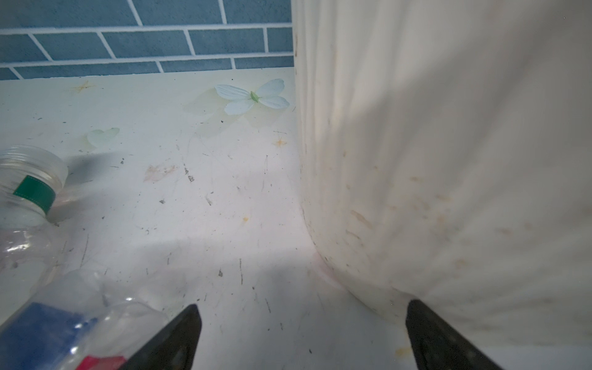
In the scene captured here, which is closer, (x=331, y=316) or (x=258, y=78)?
(x=331, y=316)

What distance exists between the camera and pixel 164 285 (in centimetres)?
15.1

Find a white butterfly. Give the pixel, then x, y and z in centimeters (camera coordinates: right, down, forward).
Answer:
(253, 97), at (-7.0, -13.2, 30.7)

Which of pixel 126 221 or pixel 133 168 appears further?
pixel 133 168

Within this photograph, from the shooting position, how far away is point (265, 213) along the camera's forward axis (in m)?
0.190

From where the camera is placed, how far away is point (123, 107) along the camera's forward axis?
28.2cm

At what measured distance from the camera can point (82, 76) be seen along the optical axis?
0.357 meters

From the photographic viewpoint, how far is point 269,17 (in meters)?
0.343

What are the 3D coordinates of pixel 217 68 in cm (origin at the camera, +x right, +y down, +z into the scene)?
(-15.5, -21.7, 38.6)

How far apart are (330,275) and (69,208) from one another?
0.235 m

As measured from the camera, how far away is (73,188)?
0.198m

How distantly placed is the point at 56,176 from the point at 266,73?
11.40 inches

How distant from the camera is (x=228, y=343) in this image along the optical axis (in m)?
0.132

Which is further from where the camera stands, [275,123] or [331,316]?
[275,123]

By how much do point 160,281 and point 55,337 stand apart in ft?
0.184

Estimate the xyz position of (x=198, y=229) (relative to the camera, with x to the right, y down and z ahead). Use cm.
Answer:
(-8.8, 2.9, 17.8)

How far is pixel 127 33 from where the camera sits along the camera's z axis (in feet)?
1.071

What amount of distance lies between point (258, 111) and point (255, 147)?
71 mm
